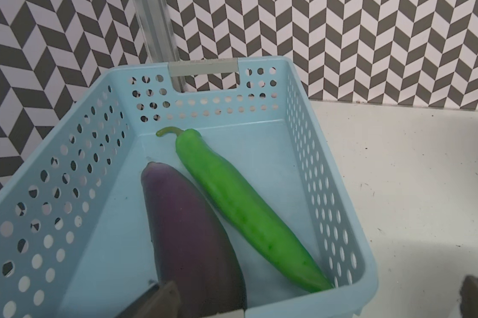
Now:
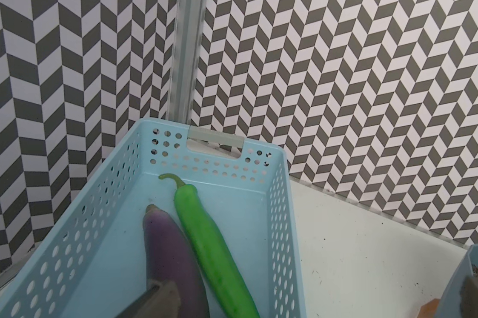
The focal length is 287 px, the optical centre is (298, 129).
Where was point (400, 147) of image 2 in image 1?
[433, 15]
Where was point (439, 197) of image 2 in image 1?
out of view
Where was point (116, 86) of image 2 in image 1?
[69, 41]
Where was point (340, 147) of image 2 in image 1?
[358, 43]
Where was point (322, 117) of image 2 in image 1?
[326, 11]
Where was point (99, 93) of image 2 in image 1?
[47, 51]
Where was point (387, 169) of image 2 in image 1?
[423, 50]
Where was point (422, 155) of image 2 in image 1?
[464, 18]
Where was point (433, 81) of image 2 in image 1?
out of view
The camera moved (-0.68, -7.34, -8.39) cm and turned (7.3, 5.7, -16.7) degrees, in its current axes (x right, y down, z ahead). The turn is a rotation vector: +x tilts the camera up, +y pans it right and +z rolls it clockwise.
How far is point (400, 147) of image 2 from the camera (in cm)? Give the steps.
Match in image 1: (433, 15)
Lens distortion: small, but non-square pixels can throw off triangulation
Estimated depth ~ 51.1 cm
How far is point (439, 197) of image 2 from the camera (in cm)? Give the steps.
Match in image 1: out of view, so can't triangulate
Estimated depth ~ 53.4 cm
